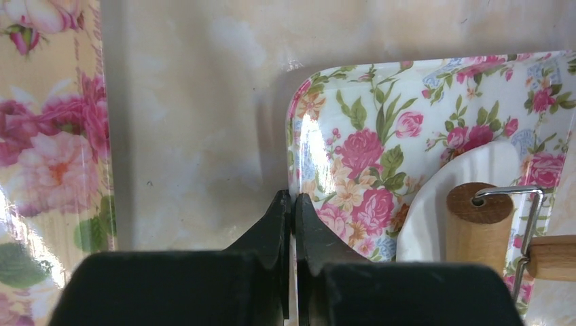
One statement says the tray located at (56,219) is right of the image centre; another says it is left. Which should be accepted, the second or the first?
the second
To back away from the wooden roller located at (479,221), should the gripper move toward the left or right side of the image?
left
